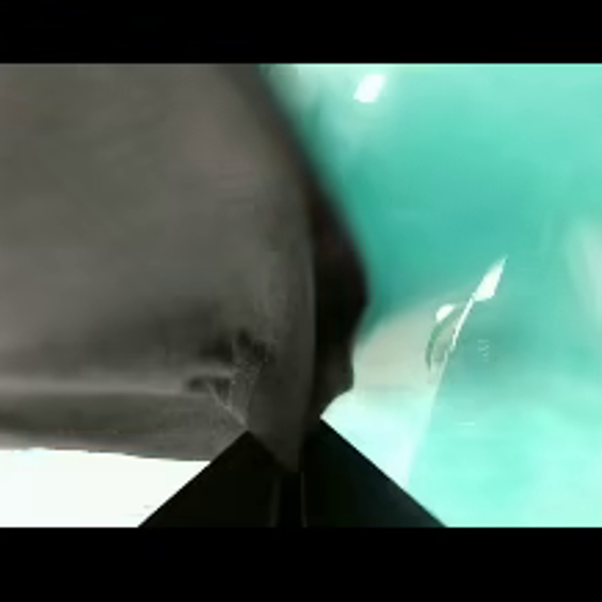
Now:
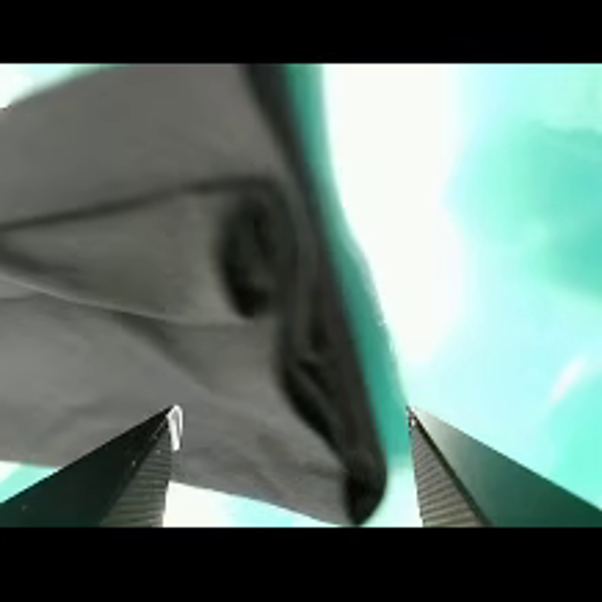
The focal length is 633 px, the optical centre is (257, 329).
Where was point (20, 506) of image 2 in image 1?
on the gripper
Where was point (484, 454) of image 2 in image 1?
on the gripper
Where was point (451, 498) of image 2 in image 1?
on the gripper
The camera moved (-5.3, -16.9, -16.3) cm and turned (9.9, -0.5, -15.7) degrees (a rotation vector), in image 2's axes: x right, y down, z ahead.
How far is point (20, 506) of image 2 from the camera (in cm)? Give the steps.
In image 1: it moves with the camera, so can't triangulate
Depth by eye ≈ 10.9 cm
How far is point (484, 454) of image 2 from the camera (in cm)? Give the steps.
In image 1: it moves with the camera, so can't triangulate
Depth by eye ≈ 13.8 cm
